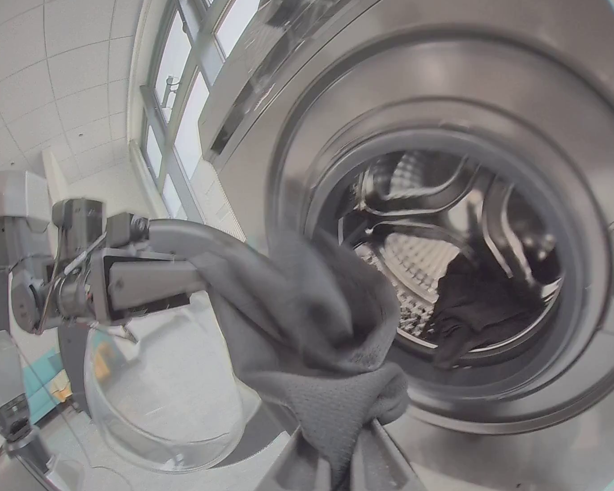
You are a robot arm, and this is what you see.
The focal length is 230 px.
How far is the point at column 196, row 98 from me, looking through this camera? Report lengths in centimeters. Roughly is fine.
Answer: about 172 centimeters
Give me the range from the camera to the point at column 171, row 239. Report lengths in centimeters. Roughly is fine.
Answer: about 31 centimeters
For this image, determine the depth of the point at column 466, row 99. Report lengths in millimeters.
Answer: about 129 millimeters
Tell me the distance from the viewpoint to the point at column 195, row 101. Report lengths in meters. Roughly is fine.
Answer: about 1.75 meters
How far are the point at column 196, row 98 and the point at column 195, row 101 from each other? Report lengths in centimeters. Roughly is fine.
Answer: about 4 centimeters
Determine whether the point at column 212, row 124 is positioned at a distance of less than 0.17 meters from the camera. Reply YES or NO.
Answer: NO
